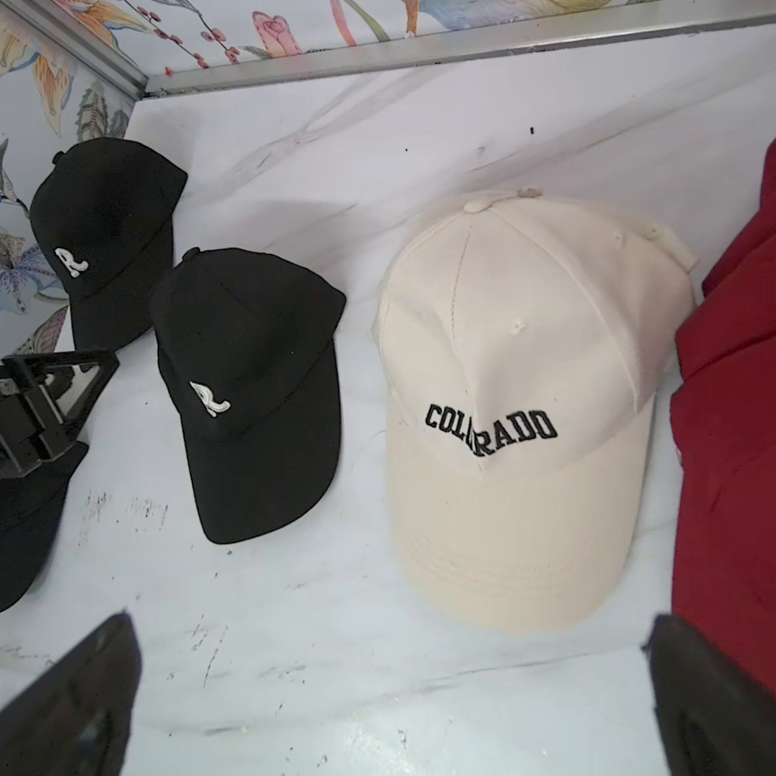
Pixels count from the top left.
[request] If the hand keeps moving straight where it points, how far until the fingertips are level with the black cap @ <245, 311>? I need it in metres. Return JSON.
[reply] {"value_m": 0.310}
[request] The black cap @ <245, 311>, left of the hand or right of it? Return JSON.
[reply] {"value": "left"}
